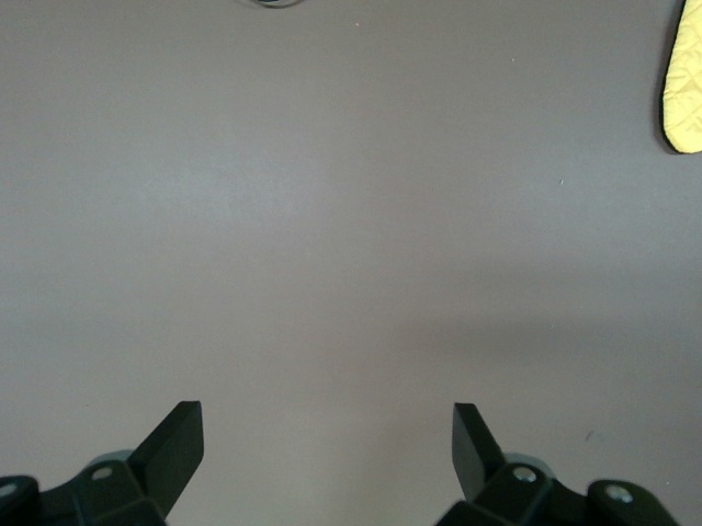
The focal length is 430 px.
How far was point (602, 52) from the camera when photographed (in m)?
0.57

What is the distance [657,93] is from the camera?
578 mm

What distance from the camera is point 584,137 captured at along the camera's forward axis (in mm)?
587

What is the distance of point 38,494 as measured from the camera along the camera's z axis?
103 millimetres

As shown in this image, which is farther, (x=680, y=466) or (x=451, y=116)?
(x=680, y=466)

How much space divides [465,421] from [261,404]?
1.830 feet

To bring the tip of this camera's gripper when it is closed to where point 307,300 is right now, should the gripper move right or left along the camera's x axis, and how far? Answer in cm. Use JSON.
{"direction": "left", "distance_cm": 5.8}

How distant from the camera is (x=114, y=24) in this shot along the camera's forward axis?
592 mm

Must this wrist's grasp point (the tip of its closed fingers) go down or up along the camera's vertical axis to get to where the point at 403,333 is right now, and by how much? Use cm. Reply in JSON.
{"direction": "down", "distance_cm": 3.4}

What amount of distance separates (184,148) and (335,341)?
35.3cm

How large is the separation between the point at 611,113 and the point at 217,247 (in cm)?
58.6

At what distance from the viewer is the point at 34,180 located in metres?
0.62

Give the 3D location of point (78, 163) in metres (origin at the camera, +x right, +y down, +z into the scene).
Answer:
(-0.402, -0.152, 0.614)

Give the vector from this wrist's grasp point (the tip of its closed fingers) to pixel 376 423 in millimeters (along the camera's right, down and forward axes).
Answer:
(44, 172, 474)

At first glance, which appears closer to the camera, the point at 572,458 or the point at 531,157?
the point at 531,157

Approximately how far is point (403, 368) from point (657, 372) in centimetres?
37.3

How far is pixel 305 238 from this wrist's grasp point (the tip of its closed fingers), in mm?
464

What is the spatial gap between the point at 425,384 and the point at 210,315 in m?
0.34

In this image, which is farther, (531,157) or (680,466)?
(680,466)

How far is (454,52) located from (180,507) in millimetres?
798

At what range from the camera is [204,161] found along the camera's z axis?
608mm

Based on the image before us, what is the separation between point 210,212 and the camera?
0.61 m

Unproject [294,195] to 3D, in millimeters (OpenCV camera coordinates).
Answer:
(-86, -103, 608)

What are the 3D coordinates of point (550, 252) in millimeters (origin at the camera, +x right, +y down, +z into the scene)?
(279, -22, 604)

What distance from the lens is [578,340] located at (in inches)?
24.27
